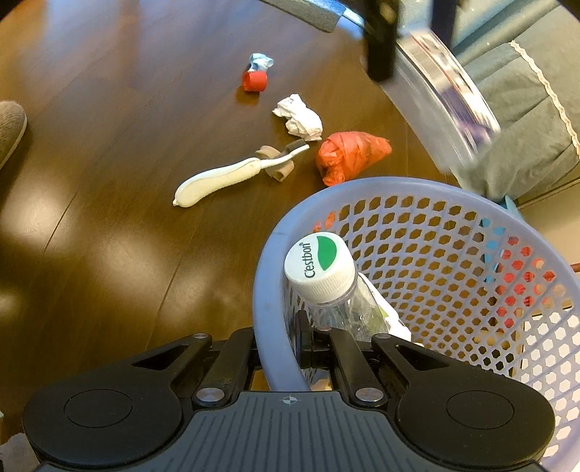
Give a pixel on a red plastic bag, and its distance along the optical axis in centimeters. (349, 154), 34.2 cm
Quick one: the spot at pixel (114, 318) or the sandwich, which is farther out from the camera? not visible
How far from the camera would you say the spot at pixel (74, 260) is, in centimeters? 22.3 cm
From this vantage point, how far off is the spot at pixel (158, 425), in centimeters? 4.5 cm
